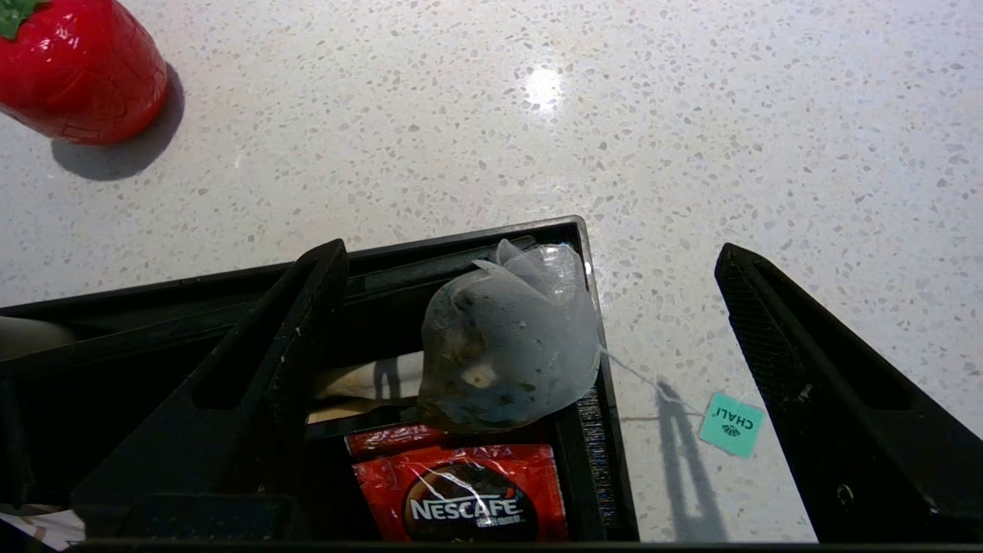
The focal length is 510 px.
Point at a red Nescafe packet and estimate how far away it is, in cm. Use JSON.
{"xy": [469, 494], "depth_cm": 16.2}
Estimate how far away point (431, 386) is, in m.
0.126
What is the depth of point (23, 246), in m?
0.267
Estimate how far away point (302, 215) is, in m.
0.253
